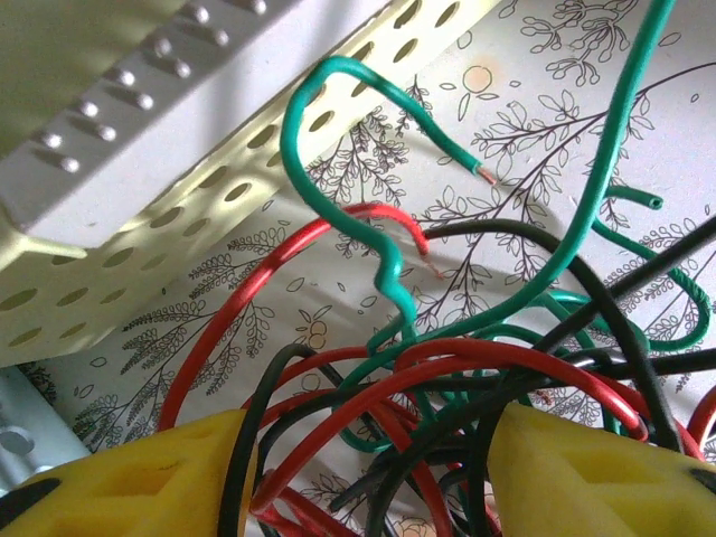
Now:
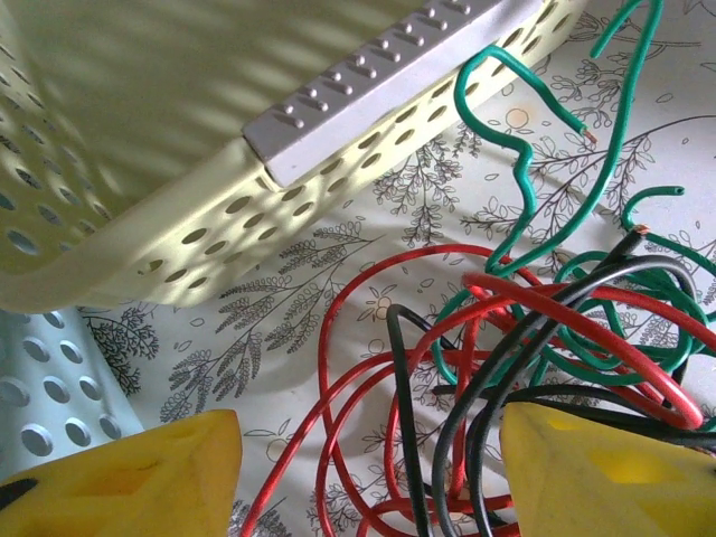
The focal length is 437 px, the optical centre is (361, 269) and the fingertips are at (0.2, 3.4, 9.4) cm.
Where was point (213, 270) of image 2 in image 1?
[88, 314]
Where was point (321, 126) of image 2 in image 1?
[106, 170]
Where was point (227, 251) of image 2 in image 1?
[97, 294]
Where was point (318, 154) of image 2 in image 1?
[129, 203]
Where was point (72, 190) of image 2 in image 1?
out of view
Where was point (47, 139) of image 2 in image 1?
out of view
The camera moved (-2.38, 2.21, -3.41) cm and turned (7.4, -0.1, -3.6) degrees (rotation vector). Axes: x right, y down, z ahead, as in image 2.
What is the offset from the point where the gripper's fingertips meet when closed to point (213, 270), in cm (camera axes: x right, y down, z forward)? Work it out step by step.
Match in image 1: (88, 314)
Lens distortion: small
Corrected for the turn = (88, 314) rotated by (-7.4, 0.1, 3.6) degrees = (80, 354)
Parallax in x = 80 − 213 = -133 px
Pixels from centre = 80 − 361 = -281 px
Depth = (focal length × move right − pixels from centre × move ahead) ÷ parallax = (437 × (-2.38) − (-281) × (-3.41)) ÷ (-133) = (-1040.06 − 958.21) ÷ (-133) = -1998.27 ÷ (-133) = 15.0 cm
Right of the camera = (x − centre x) × depth ÷ focal length = (213 − 361) × 15.0 ÷ 437 = -5.1 cm
Down from the camera = (y − centre y) × depth ÷ focal length = (270 − 269) × 15.0 ÷ 437 = 0.0 cm
Offset = (right, down, depth) − fingertips = (-5.1, 0.0, 15.0) − (0.2, 3.4, 9.4) = (-5.3, -3.4, 5.6) cm
Is that point where the fingertips would close? no
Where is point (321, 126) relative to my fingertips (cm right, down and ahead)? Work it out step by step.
Match in image 1: (106, 170)
Lens distortion: small
Corrected for the turn = (106, 170) rotated by (-7.4, 0.1, 3.6) degrees = (118, 213)
Parallax in x = 118 − 321 = -203 px
Pixels from centre = 118 − 361 = -243 px
Depth = (focal length × move right − pixels from centre × move ahead) ÷ parallax = (437 × (-2.38) − (-243) × (-3.41)) ÷ (-203) = (-1040.06 − 828.63) ÷ (-203) = -1868.69 ÷ (-203) = 9.2 cm
Right of the camera = (x − centre x) × depth ÷ focal length = (321 − 361) × 9.2 ÷ 437 = -0.8 cm
Down from the camera = (y − centre y) × depth ÷ focal length = (126 − 269) × 9.2 ÷ 437 = -3.0 cm
Offset = (right, down, depth) − fingertips = (-0.8, -3.0, 9.2) − (0.2, 3.4, 9.4) = (-1.0, -6.4, -0.2) cm
Is that point where the fingertips would close? no
